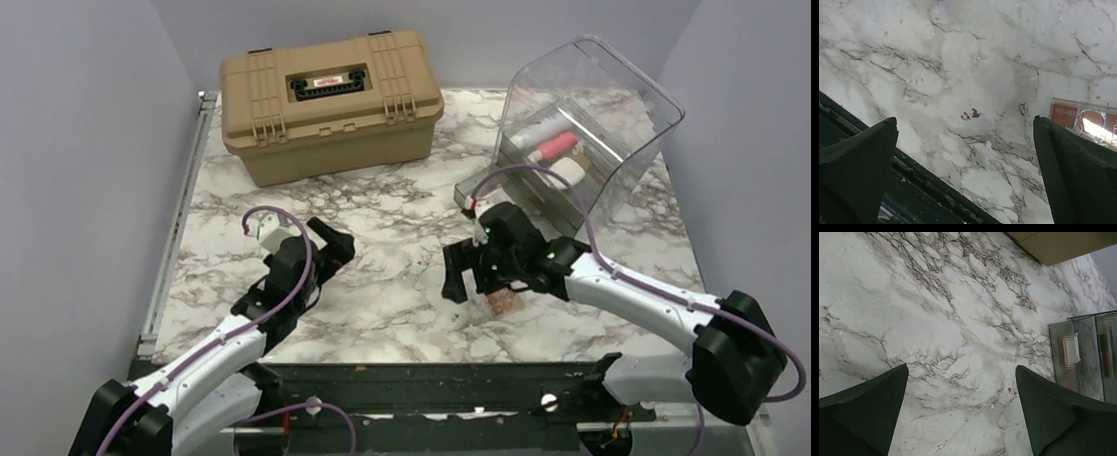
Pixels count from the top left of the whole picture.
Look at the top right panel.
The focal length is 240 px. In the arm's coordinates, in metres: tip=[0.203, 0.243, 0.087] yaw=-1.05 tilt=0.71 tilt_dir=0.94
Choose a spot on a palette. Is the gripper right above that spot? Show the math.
Palette: at (1094, 126)
Where the gripper would land: (996, 95)
Gap right in the picture ~ 0.082 m
Gap up in the picture ~ -0.019 m
Picture right, in the arm's axes = (cos(yaw), sin(yaw)) = (cos(-1.05), sin(-1.05)) = (0.498, -0.867)
Picture up, in the arm's axes = (-sin(yaw), cos(yaw)) = (0.867, 0.498)
Move = gap right * picture right + gap up * picture up = 0.082 * (0.498, -0.867) + (-0.019) * (0.867, 0.498) = (0.024, -0.081) m
Target = tip + move = (0.203, 0.243) + (0.024, -0.081) = (0.227, 0.162) m
Distance to move = sqrt(0.024**2 + (-0.081)**2) = 0.084 m
Lined up (within 0.02 m)? 0.084 >= 0.02, so no
